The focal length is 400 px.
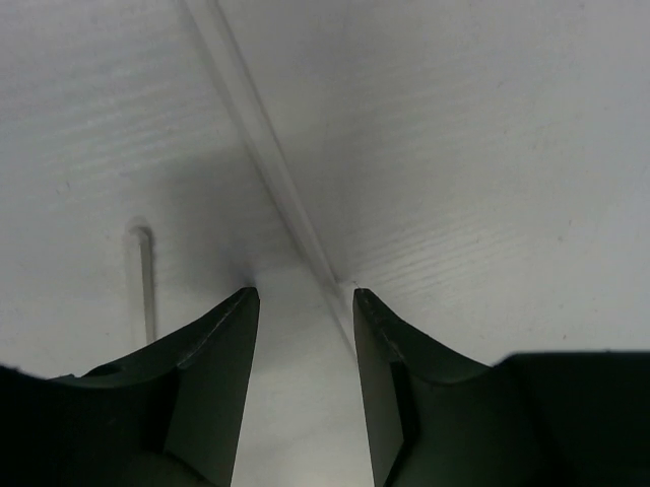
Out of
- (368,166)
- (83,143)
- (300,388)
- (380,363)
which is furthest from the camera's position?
(300,388)

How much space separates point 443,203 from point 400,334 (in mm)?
64

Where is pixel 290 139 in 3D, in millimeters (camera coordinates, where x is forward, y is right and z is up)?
(120, -9, 33)

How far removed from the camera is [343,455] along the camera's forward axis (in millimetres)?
218

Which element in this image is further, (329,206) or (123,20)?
(329,206)

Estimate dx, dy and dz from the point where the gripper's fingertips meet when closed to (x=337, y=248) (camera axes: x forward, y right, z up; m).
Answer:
(-0.006, 0.011, 0.018)

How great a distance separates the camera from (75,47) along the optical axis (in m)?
0.097

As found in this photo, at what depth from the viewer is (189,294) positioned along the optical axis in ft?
0.468

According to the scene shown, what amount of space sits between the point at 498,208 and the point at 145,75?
4.91 inches

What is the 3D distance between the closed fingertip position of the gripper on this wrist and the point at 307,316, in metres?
0.013

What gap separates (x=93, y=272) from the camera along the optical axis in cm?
13.1

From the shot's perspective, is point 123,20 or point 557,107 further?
point 557,107

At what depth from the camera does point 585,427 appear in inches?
1.22

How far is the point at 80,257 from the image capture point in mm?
127

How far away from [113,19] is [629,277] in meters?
0.224

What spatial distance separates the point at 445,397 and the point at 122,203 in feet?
0.360

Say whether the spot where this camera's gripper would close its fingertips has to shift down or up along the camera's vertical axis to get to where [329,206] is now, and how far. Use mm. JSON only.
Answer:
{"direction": "up", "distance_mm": 32}

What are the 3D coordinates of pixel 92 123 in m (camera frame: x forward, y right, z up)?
(0.107, -0.062, 0.034)

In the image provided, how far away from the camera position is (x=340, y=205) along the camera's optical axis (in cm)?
13.5

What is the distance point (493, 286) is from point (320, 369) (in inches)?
3.29

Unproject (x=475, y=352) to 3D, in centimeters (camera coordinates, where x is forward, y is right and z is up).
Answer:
(19.1, 7.5, -5.0)

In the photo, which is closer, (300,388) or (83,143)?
(83,143)

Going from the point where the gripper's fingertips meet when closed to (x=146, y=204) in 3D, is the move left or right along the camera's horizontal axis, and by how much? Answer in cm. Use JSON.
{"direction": "left", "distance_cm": 4.8}

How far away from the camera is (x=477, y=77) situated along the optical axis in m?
0.120

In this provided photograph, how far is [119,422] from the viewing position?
5.1 centimetres

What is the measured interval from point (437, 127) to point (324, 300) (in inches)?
2.96

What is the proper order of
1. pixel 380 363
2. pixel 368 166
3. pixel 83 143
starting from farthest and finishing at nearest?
pixel 368 166, pixel 83 143, pixel 380 363
